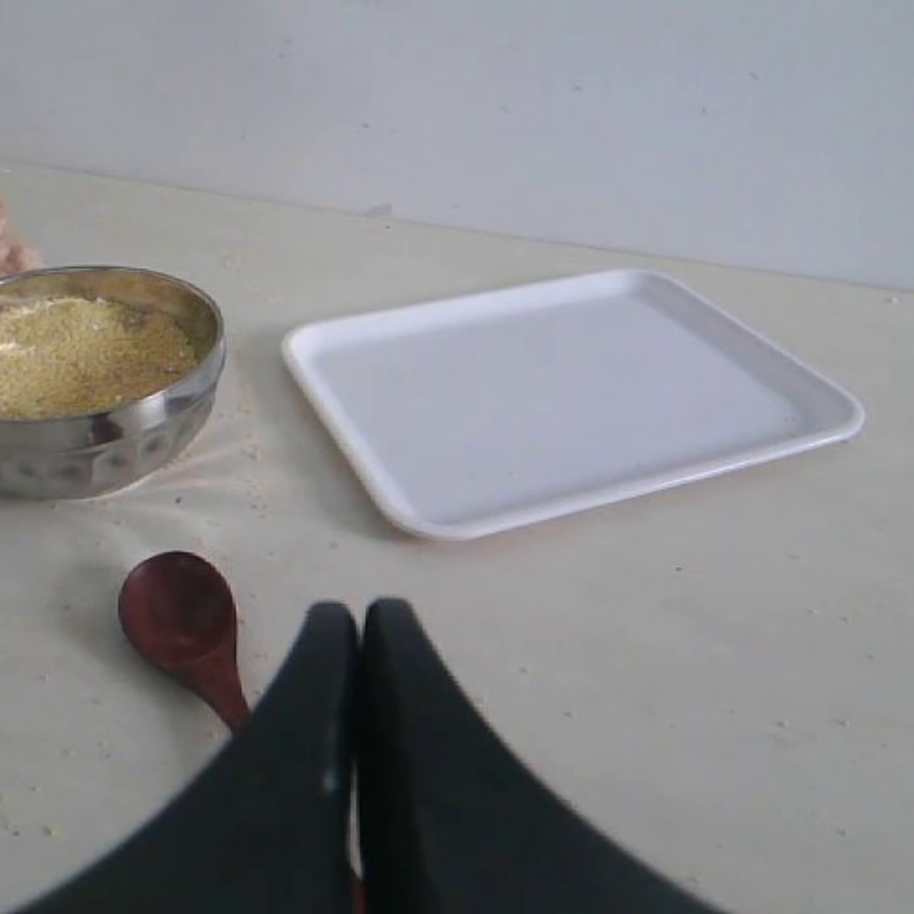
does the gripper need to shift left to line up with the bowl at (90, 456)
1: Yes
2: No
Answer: 1: Yes
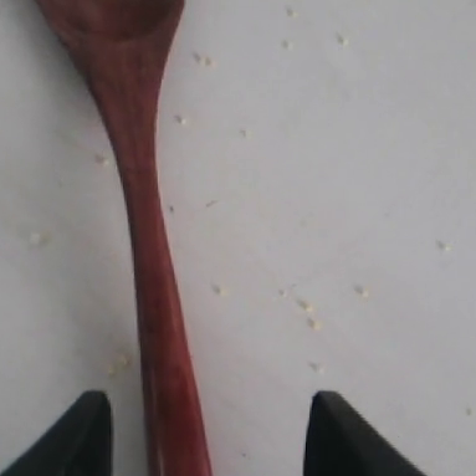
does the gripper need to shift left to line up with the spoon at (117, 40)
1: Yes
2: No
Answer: 1: Yes
